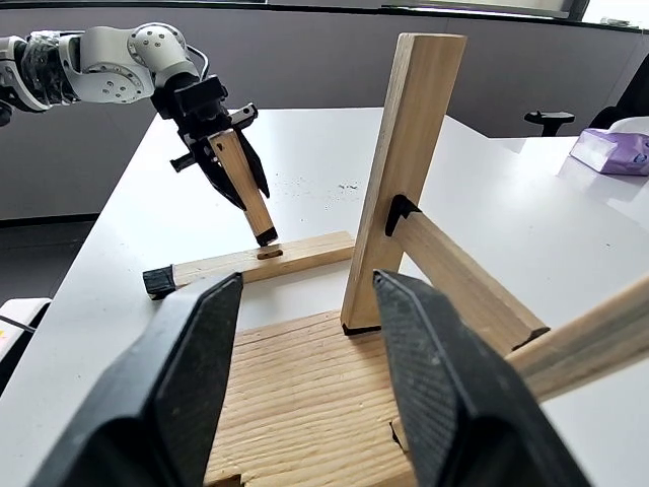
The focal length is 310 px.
How much farther away does the point at (545, 224) sit than the point at (562, 316), in centimeters? Roughly is fine. Don't use digits.
Answer: Thirteen centimetres
How much farther away does the point at (599, 181) sit than the point at (247, 112), in centimeters? Roughly is fine. Don't use digits.
Answer: Twenty-five centimetres
How much farther away does the point at (337, 263) sit than the point at (233, 118), in centimeters? Roughly is fine. Don't use digits.
Answer: Six centimetres
camera to the point at (156, 231) distance pls
Answer in centimeters. Roughly is fine. Don't use digits.
Answer: Thirty-nine centimetres
What's the distance between the point at (247, 112) and the point at (233, 118), in centimeters? Roughly is fine. Don't use digits.
Answer: Two centimetres
Say how far the point at (562, 316) is from the point at (545, 224). Answer in centimeters. Roughly is fine. Don't use digits.
Answer: Eighteen centimetres
